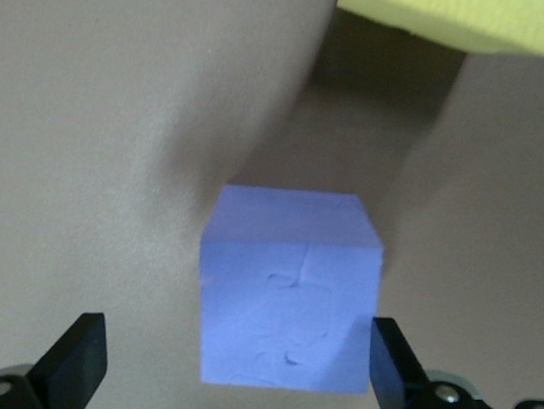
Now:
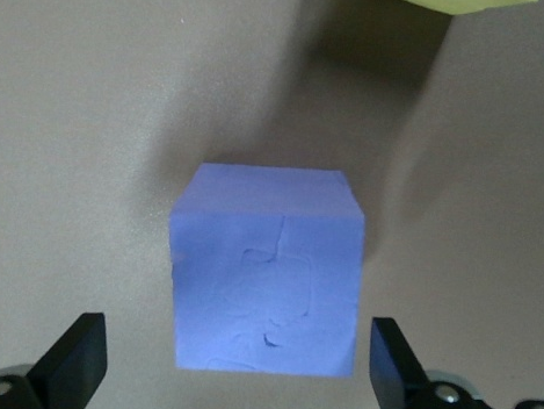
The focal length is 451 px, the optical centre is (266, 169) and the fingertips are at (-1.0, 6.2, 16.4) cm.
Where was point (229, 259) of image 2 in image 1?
[254, 283]
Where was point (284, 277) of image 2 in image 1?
[306, 300]
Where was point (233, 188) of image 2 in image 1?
[256, 212]
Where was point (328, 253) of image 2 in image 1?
[348, 280]
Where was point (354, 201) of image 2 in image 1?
[371, 228]
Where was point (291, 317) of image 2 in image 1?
[311, 338]
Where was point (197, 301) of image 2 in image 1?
[224, 321]
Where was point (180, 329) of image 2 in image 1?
[206, 346]
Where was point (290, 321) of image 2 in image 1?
[310, 341]
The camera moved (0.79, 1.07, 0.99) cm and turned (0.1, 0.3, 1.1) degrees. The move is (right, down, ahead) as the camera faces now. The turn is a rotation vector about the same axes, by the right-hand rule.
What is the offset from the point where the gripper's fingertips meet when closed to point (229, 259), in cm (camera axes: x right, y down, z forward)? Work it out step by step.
In image 1: (254, 283)
Lens distortion: small
Corrected for the turn = (254, 283) rotated by (-0.1, -0.3, -1.1) degrees = (254, 284)
Disparity in x = 254 - 229 = 25 px
Pixels from centre = 254 - 266 = -12 px
Depth = (focal length × move right - pixels from centre × move ahead) / disparity = (451 × 0.79 - (-12) × 0.99) / 25 = (356.29 - (-11.88)) / 25 = 368.17 / 25 = 14.7 cm
Right of the camera = (x - centre x) × depth / focal length = (229 - 266) × 14.7 / 451 = -1.2 cm
Down from the camera = (y - centre y) × depth / focal length = (259 - 169) × 14.7 / 451 = 2.9 cm
From the fingertips = (right, down, depth) - fingertips = (-1.2, 2.9, 14.7) - (-1.0, 6.2, 16.4) = (-0.2, -3.3, -1.7) cm
Would closing now pinch that exact spot? no
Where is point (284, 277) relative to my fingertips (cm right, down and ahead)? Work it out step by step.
In image 1: (306, 300)
Lens distortion: small
Corrected for the turn = (306, 300) rotated by (-0.1, -0.3, -1.1) degrees = (306, 300)
Disparity in y = 300 - 277 = 23 px
Pixels from centre = 300 - 169 = 131 px
Depth = (focal length × move down - pixels from centre × move ahead) / disparity = (451 × 1.07 - 131 × 0.99) / 23 = (482.57 - 129.69) / 23 = 352.88 / 23 = 15.3 cm
Right of the camera = (x - centre x) × depth / focal length = (284 - 266) × 15.3 / 451 = 0.6 cm
Down from the camera = (y - centre y) × depth / focal length = (277 - 169) × 15.3 / 451 = 3.7 cm
From the fingertips = (right, down, depth) - fingertips = (0.6, 3.7, 15.3) - (-1.0, 6.2, 16.4) = (1.6, -2.5, -1.1) cm
Would closing now pinch that exact spot? no
